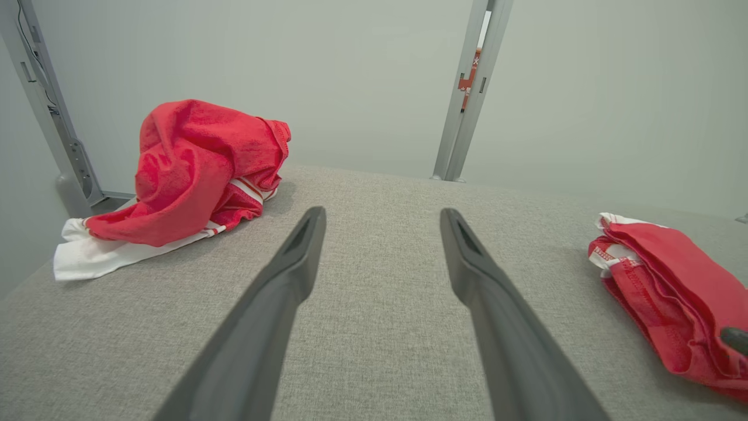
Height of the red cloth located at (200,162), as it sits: 4 inches
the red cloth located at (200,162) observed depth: 9 inches
